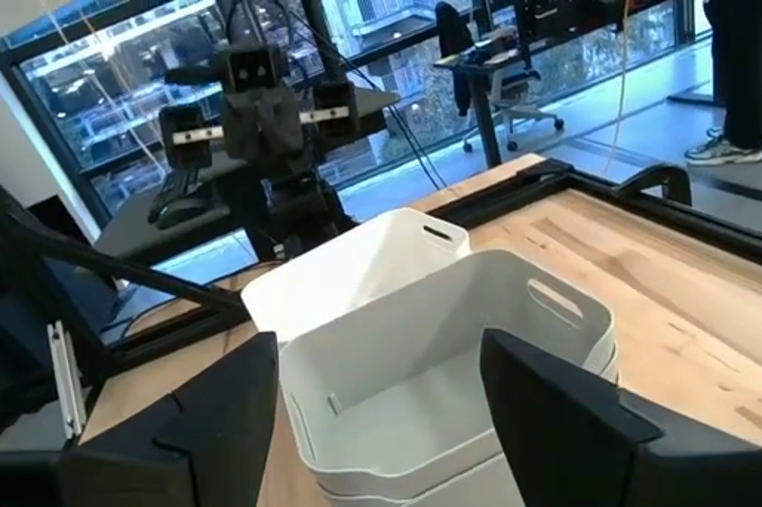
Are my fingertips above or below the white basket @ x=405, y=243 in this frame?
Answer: In the frame, the fingertips are below the white basket @ x=405, y=243.
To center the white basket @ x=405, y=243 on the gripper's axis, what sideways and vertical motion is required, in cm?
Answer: Shift 5.6 centimetres right and 9.8 centimetres down.
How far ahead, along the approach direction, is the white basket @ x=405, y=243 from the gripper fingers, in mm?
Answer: 379 millimetres from the fingertips.
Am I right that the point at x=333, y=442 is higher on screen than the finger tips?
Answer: No.
